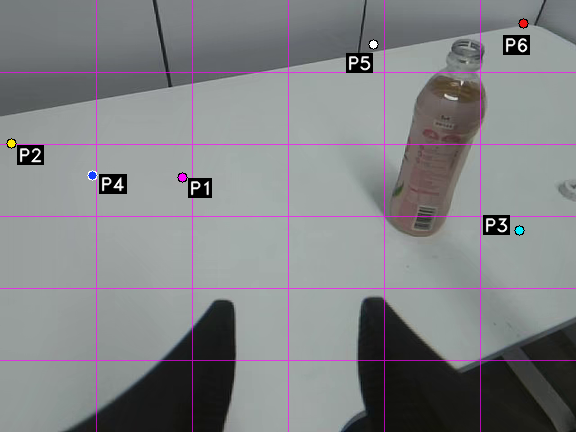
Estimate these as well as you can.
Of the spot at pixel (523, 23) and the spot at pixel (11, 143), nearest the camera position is the spot at pixel (11, 143).
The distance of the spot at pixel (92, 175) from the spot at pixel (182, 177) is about 10.7 cm.
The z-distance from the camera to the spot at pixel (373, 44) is 88.6 cm.
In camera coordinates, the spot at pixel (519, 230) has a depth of 49.0 cm.
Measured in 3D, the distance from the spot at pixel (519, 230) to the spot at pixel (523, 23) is 66.0 cm.
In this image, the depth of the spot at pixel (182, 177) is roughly 53.9 cm.
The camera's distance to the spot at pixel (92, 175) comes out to 53.7 cm.
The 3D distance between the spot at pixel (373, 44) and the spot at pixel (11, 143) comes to 65.6 cm.
